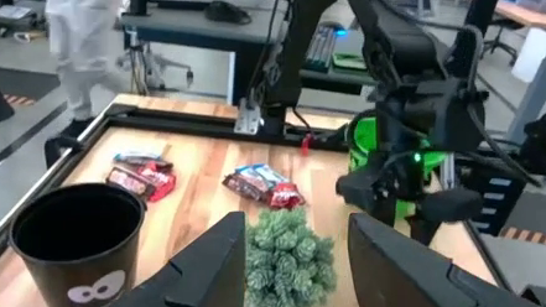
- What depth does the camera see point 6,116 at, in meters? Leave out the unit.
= 2.532
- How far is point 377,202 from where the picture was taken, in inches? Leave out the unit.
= 17.9
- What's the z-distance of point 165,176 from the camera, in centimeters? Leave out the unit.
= 72.2
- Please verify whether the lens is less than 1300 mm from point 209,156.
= Yes
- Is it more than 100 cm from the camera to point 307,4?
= No
